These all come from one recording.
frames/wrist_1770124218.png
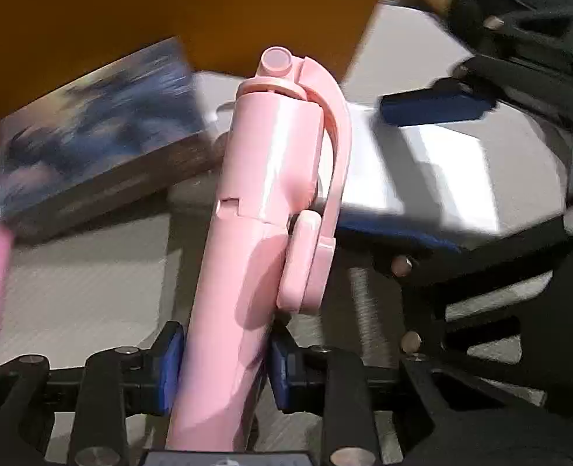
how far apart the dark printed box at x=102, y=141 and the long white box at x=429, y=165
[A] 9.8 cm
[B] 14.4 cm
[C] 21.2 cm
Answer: B
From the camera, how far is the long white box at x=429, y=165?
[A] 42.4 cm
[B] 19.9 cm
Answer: B
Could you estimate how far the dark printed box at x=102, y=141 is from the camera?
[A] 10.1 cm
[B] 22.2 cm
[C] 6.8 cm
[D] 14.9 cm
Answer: D
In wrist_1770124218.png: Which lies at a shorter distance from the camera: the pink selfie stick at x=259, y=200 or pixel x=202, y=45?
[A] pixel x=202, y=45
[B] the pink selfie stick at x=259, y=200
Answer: B
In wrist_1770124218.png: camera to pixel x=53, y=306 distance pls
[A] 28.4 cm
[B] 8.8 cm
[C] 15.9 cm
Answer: C
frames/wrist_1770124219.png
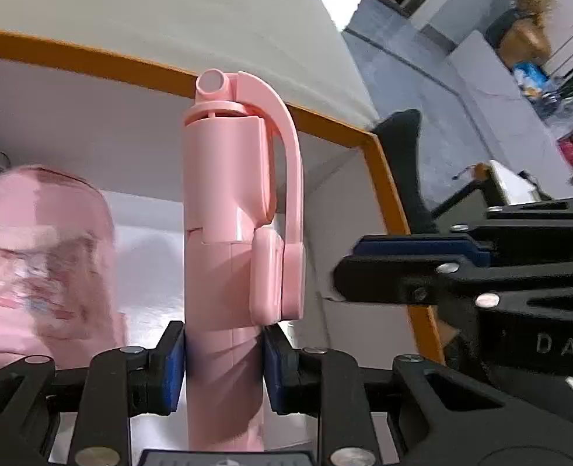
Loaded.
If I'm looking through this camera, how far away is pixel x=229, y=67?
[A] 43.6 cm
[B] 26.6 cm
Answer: A
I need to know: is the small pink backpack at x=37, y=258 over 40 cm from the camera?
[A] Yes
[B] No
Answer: B
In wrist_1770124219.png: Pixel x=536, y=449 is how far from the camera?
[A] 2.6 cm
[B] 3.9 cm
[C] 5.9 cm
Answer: C
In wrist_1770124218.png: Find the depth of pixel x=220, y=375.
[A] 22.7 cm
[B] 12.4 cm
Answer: B
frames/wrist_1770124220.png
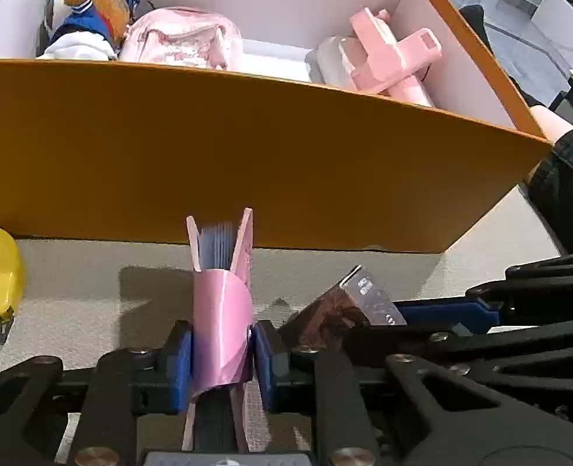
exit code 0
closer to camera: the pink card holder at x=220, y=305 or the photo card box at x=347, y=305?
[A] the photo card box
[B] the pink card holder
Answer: B
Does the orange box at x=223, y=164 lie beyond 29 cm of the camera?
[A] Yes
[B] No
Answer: B
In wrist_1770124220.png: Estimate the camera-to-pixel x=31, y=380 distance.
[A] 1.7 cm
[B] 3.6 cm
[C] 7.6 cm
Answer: C
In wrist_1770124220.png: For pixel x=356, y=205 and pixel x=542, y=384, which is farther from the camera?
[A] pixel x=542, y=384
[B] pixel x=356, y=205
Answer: B
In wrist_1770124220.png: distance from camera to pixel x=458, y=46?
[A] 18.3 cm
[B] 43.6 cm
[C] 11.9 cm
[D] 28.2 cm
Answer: D
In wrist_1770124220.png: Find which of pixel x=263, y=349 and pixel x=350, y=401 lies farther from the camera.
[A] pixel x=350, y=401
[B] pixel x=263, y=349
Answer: B
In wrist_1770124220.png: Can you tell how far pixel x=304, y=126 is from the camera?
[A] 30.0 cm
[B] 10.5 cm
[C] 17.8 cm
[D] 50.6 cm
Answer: C
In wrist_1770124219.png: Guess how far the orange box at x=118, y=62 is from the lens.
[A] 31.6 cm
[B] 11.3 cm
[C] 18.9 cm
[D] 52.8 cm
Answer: C
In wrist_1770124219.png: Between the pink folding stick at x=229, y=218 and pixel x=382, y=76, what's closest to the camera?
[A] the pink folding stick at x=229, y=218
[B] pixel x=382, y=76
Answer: A
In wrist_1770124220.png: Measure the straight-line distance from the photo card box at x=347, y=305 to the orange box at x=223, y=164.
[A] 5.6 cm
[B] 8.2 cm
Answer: B
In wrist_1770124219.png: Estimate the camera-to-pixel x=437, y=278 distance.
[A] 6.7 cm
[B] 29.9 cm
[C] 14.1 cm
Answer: C
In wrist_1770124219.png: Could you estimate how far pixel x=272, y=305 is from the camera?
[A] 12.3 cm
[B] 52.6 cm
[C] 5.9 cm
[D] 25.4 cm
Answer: A
